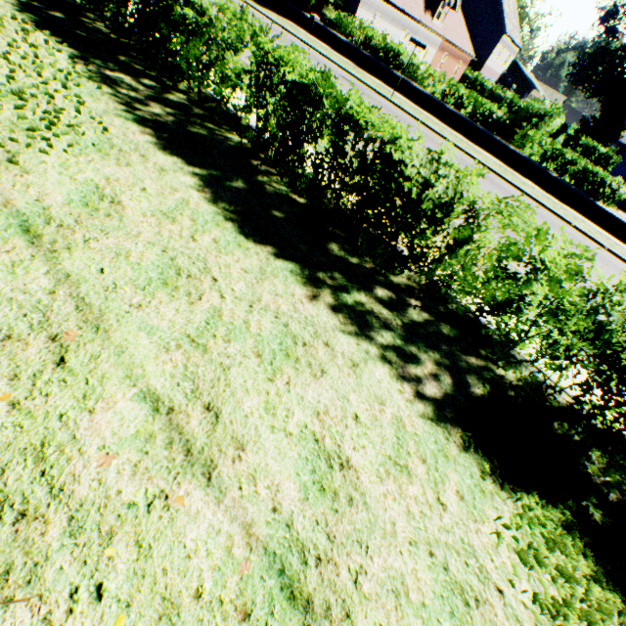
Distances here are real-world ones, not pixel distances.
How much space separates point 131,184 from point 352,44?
2166 cm

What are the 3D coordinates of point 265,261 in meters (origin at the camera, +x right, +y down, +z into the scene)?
(-0.64, -0.69, 4.23)

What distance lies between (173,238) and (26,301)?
1611 mm

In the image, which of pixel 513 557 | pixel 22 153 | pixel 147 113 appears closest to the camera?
pixel 513 557

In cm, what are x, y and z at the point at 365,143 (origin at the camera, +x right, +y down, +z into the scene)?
(73, -236, 434)

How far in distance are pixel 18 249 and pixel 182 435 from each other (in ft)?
7.93

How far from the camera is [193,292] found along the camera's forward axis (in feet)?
11.3

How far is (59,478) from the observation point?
80.6 inches

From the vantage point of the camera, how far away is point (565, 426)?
14.1 feet

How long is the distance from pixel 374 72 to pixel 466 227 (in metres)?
20.3

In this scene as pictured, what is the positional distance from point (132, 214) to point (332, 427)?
11.3 ft

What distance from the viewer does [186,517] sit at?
217 cm

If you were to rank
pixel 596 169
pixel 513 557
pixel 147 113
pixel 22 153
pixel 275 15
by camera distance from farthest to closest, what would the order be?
pixel 275 15 > pixel 596 169 > pixel 147 113 > pixel 22 153 > pixel 513 557

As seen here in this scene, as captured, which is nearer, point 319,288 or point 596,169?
point 319,288

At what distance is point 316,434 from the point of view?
2.92 meters

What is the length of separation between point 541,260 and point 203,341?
3.94m

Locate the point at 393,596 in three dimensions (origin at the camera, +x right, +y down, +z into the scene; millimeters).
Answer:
(601, 2110, 2332)

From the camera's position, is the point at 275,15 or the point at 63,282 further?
the point at 275,15

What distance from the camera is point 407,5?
2516 cm

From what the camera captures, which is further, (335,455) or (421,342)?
(421,342)

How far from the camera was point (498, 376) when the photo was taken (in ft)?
14.9

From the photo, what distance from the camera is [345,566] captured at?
234cm

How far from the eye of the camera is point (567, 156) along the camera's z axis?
15.4m
